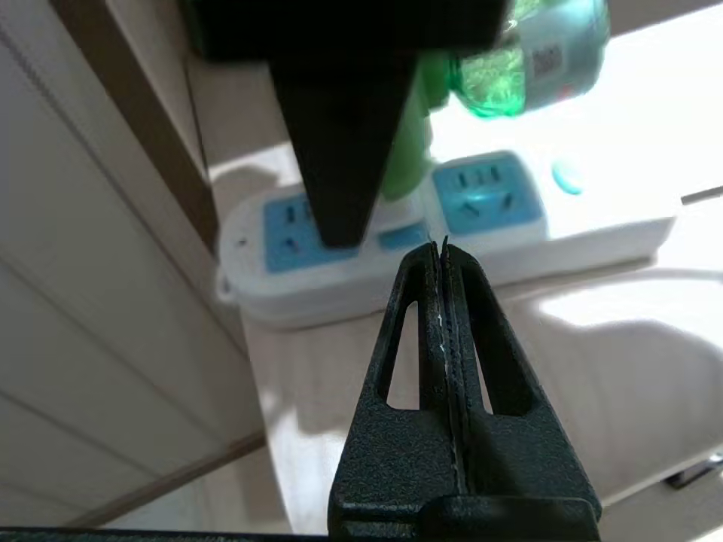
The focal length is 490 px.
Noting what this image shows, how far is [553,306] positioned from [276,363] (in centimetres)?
13.6

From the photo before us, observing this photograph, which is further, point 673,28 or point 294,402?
point 673,28

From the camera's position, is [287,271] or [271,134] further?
[271,134]

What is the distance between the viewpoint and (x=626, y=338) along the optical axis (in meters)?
0.22

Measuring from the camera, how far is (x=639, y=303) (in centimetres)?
22.7

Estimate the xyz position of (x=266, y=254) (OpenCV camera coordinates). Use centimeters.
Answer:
(-4.2, -0.7, 22.2)

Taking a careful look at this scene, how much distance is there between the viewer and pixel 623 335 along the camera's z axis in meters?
0.22

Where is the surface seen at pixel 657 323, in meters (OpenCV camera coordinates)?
(0.140, 0.025, 0.221)

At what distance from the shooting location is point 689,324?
0.22 metres

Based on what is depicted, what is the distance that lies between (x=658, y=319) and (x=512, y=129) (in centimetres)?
14.3

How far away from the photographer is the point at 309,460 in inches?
8.12

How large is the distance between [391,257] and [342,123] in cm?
10.2

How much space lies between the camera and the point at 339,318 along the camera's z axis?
236 mm

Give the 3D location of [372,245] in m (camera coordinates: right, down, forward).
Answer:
(0.005, -0.011, 0.212)

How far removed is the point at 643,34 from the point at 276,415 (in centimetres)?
36.1

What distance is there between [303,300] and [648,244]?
16.9cm

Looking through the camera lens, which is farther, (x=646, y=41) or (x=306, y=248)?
(x=646, y=41)

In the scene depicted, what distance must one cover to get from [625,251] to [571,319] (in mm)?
43

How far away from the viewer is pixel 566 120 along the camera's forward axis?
0.30m

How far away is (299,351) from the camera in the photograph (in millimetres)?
234

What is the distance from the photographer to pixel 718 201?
9.85 inches
